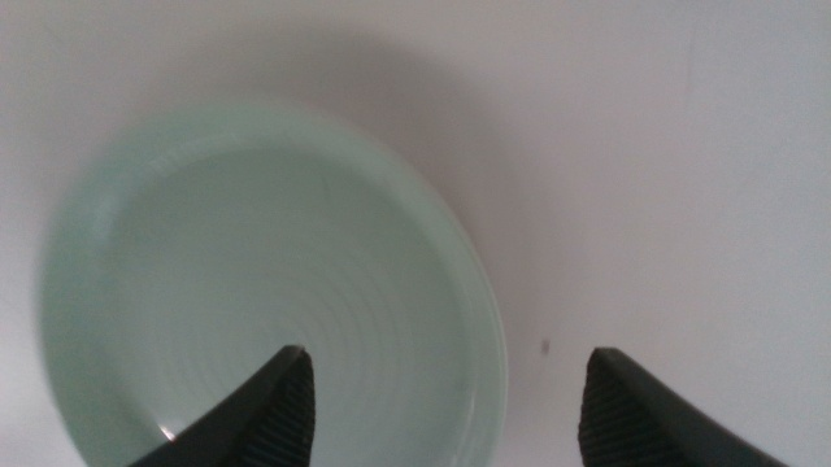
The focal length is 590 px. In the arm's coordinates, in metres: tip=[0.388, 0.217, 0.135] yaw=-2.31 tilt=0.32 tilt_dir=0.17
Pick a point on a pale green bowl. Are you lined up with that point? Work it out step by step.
Pale green bowl: pixel (260, 286)
Spot straight below the gripper: (506, 273)
Offset right in the picture ~ -0.097 m
Offset up in the picture ~ -0.009 m
Picture right, in the arm's axes = (cos(yaw), sin(yaw)) = (cos(-2.31), sin(-2.31)) = (-0.674, -0.739)
Picture up, in the arm's axes = (-sin(yaw), cos(yaw)) = (0.739, -0.674)
Move = offset right * picture right + offset up * picture up = -0.097 * (-0.674, -0.739) + (-0.009) * (0.739, -0.674) = (0.059, 0.078) m
New position = tip + move = (0.388, 0.217) + (0.059, 0.078) = (0.447, 0.295) m
Distance to move = sqrt(0.059**2 + 0.078**2) = 0.098 m
Lined up (within 0.02 m)? 0.098 >= 0.02, so no
